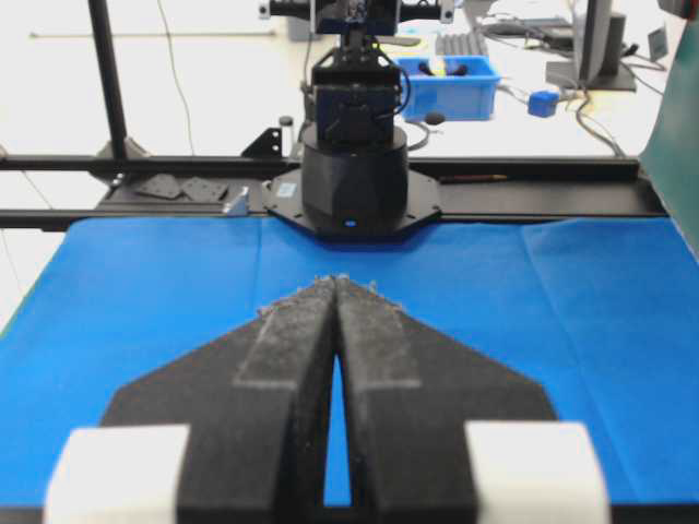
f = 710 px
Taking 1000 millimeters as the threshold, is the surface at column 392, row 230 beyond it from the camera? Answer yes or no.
no

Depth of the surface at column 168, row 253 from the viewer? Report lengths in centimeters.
Depth: 67.4 centimeters.

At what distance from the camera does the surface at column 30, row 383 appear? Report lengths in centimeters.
The surface at column 30, row 383 sits about 51.1 centimeters away.

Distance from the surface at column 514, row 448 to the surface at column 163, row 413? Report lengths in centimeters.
4.0 centimeters or so.

